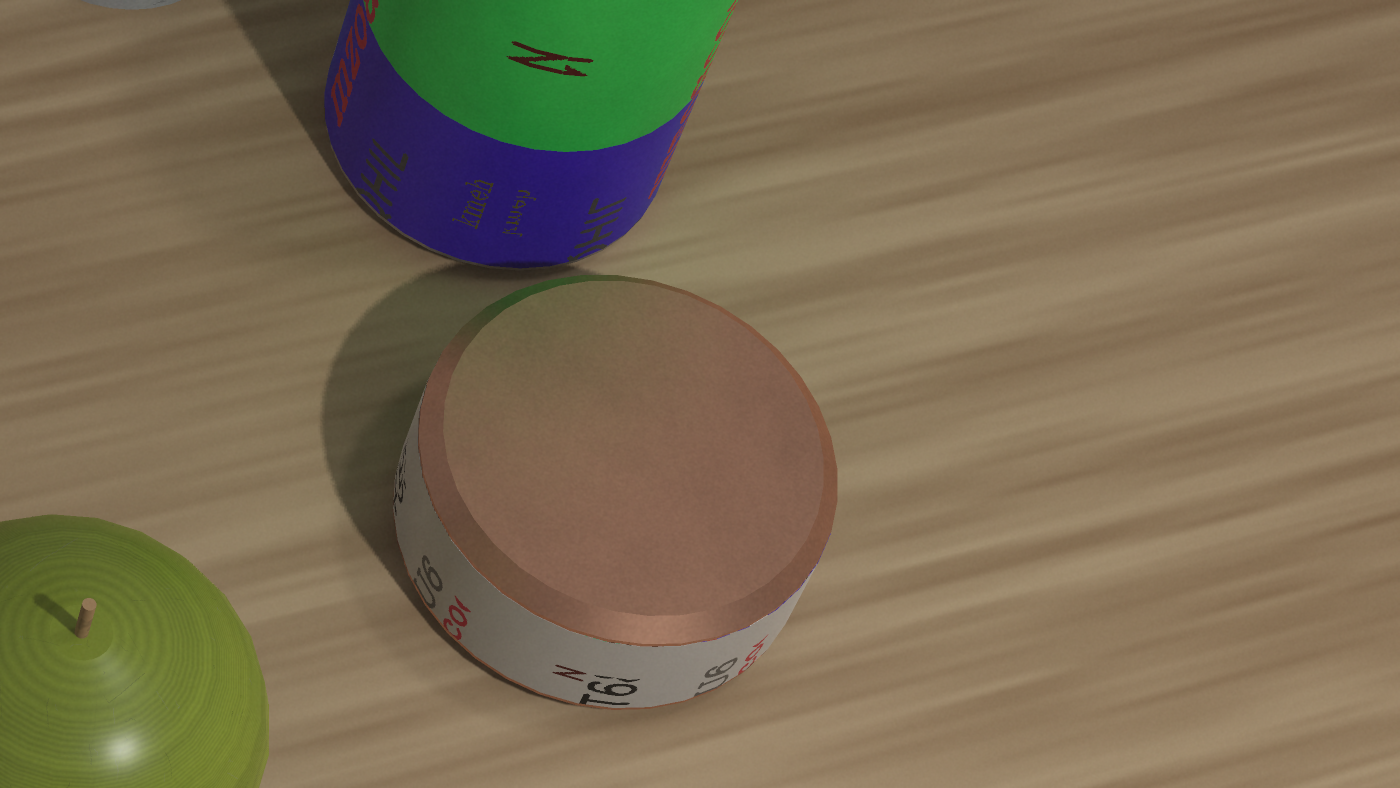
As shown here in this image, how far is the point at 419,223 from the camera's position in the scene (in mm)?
960

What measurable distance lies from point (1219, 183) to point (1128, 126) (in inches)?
0.94

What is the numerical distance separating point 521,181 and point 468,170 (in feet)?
0.036

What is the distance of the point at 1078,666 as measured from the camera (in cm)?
95.5

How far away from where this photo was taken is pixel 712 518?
0.910 meters

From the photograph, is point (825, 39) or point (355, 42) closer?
point (355, 42)

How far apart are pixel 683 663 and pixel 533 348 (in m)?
0.070

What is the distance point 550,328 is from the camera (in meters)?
0.924

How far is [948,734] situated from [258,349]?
0.160 metres

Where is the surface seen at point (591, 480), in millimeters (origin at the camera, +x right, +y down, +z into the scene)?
(-21, 17, 908)

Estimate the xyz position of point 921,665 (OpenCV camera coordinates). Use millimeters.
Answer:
(45, 55, 946)

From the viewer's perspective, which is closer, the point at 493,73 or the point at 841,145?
the point at 493,73

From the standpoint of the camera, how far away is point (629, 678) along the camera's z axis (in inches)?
35.70

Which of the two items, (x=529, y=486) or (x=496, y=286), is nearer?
(x=529, y=486)

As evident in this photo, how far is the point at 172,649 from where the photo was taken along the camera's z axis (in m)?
0.825

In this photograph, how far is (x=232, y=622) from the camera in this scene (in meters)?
0.843

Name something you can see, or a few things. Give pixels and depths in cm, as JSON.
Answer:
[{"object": "can", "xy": [613, 491], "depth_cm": 90.8}]

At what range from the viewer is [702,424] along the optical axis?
921mm
